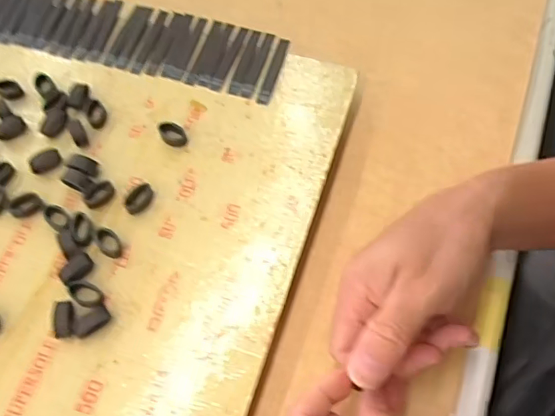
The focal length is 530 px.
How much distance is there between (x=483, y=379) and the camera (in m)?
0.321

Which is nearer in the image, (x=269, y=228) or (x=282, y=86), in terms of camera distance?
(x=269, y=228)

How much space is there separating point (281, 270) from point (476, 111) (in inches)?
7.70

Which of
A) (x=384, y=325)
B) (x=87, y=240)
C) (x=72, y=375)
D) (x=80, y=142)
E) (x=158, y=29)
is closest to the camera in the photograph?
(x=384, y=325)

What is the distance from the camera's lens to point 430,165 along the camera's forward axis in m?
0.385

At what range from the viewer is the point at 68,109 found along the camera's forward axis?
0.389 m

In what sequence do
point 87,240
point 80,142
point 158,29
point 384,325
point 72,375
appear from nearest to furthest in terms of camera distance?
point 384,325
point 72,375
point 87,240
point 80,142
point 158,29

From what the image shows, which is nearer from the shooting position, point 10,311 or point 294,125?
point 10,311

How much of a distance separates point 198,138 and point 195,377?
0.542 feet

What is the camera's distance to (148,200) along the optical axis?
35.9 centimetres

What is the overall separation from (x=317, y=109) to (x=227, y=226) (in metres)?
0.110

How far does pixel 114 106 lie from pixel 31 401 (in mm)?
210

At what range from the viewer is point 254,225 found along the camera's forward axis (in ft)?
1.148

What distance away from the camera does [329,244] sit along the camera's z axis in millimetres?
364

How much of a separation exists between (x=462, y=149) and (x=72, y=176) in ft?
0.899

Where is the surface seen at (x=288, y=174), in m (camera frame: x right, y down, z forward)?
(0.008, -0.023, 0.366)

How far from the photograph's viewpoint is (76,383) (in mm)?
308

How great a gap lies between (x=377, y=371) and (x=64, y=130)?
0.882 ft

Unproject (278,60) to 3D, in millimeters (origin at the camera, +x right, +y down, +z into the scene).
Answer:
(1, -114, 410)

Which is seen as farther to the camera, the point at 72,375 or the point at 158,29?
the point at 158,29

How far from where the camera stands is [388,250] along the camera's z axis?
0.279 metres

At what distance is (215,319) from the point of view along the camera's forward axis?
0.323 meters

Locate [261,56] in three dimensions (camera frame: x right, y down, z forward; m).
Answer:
(-0.012, -0.115, 0.406)
